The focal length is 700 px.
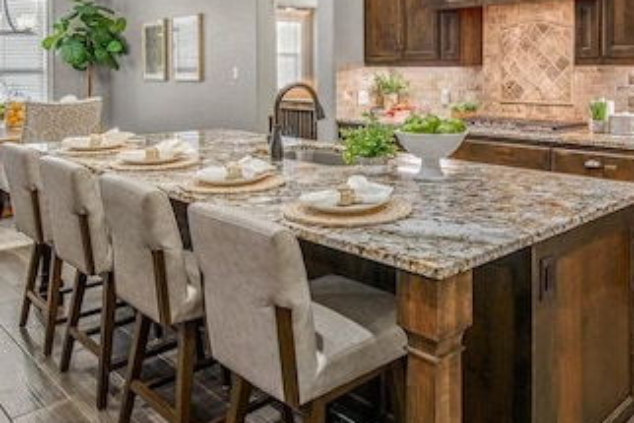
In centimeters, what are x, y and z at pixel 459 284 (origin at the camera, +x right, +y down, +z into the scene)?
(33, 17, 160)

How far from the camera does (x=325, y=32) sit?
5.81 meters

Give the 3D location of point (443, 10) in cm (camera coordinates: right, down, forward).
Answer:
(97, -152, 516)

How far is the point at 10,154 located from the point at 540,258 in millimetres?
2575

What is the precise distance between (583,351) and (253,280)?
105cm

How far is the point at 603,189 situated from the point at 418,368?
1.05 m

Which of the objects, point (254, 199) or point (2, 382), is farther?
point (2, 382)

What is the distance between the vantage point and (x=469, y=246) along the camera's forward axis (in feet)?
5.29

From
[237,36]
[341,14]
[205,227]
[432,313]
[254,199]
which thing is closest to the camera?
[432,313]

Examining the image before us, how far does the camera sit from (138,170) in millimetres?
2933

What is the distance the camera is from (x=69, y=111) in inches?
246

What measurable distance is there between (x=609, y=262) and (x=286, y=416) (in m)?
1.27

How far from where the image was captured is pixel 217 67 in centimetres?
757

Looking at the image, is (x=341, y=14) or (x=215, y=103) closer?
(x=341, y=14)

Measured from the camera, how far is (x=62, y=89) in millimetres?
9544

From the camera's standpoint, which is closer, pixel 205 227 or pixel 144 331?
pixel 205 227

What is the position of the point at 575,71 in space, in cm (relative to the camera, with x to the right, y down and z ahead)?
(180, -97, 465)

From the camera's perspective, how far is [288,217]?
197 cm

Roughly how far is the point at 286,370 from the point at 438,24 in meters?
4.06

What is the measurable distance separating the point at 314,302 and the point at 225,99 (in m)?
5.59

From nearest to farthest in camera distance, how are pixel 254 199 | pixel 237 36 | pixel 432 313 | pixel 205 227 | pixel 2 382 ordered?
pixel 432 313 < pixel 205 227 < pixel 254 199 < pixel 2 382 < pixel 237 36

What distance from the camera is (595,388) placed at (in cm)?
214

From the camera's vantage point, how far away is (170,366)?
327cm
